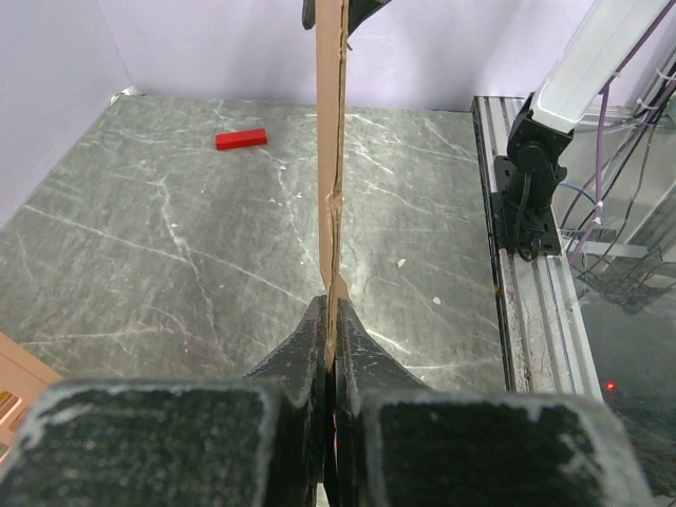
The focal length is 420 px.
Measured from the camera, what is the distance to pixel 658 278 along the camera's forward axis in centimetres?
59.6

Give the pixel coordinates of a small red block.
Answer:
[241,138]

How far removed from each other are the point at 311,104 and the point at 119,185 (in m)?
0.374

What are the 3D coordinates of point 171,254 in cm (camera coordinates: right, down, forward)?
(-22.8, -0.3, 56.9)

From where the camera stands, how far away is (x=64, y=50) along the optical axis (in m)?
0.700

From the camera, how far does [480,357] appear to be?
46.5 centimetres

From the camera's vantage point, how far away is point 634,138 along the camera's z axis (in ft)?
2.494

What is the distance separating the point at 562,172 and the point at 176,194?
562 mm

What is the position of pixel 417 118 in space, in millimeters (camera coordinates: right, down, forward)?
(148, -253, 761)

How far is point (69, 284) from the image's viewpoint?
540 millimetres

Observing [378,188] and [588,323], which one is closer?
[588,323]

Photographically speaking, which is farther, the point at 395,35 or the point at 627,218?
the point at 395,35

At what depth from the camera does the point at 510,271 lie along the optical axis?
0.538m

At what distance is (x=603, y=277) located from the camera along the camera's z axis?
599 millimetres

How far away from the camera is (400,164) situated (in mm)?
680

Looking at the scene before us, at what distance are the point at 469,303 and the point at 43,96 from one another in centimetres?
73.6

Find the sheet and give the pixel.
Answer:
(333,158)

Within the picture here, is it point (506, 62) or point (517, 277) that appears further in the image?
point (506, 62)

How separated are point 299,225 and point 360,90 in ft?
1.217
